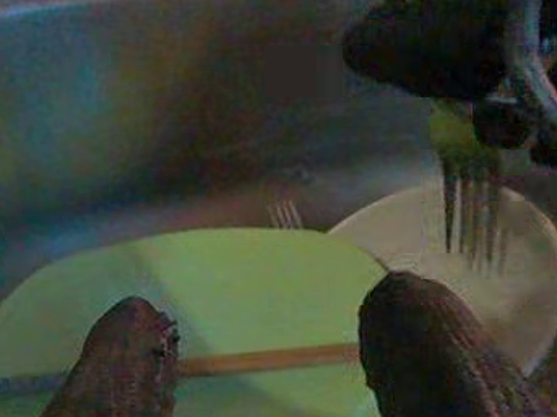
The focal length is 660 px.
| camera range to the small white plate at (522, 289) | 33.8 centimetres. |
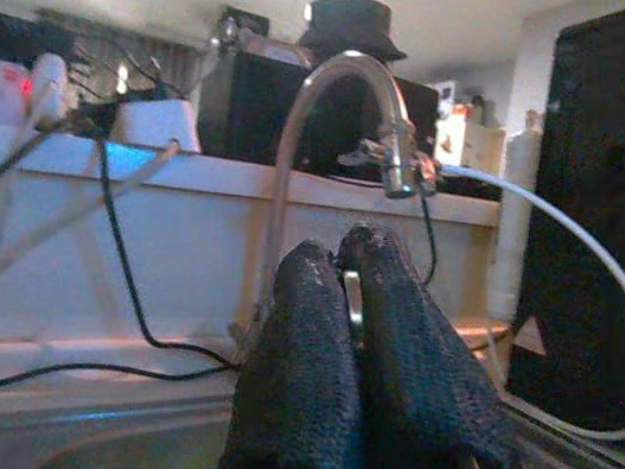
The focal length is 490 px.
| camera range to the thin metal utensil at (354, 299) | 7.7 centimetres. |
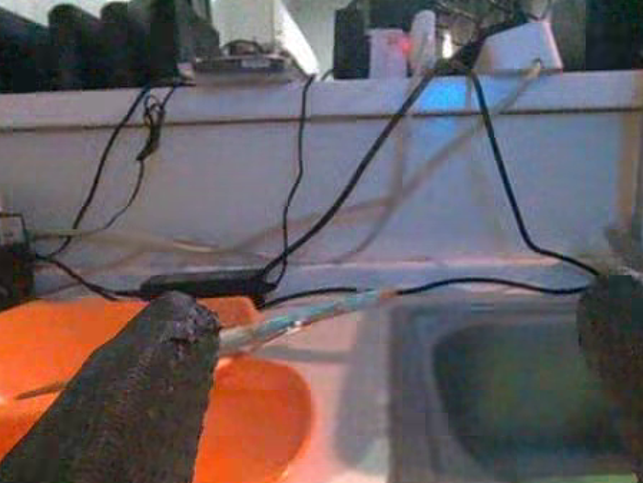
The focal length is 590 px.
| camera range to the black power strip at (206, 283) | 62.2 centimetres. |
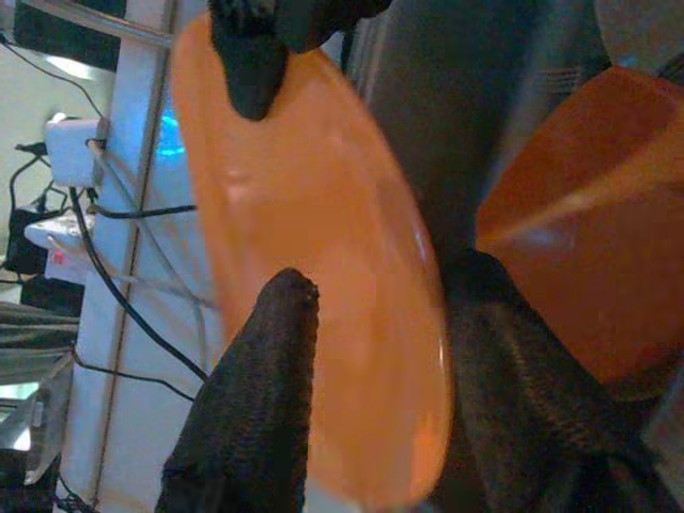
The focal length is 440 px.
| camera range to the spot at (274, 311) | 8.0 centimetres. |
